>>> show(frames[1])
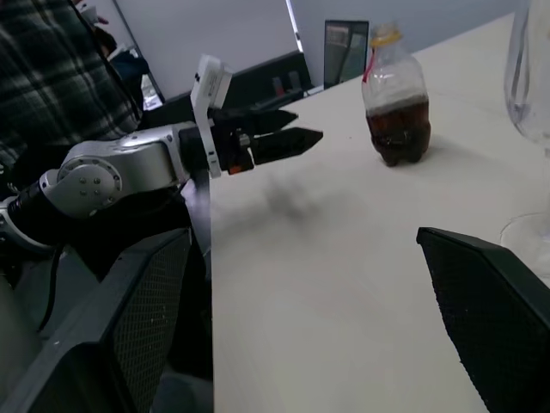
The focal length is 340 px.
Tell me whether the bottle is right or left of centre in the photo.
right
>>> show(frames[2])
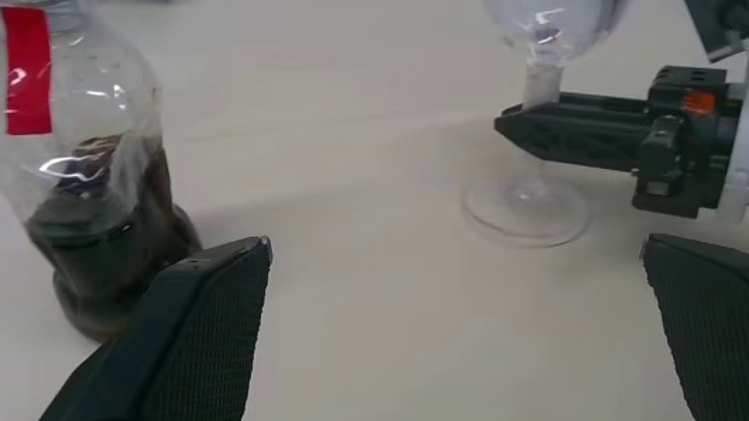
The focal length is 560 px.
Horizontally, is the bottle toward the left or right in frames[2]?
left
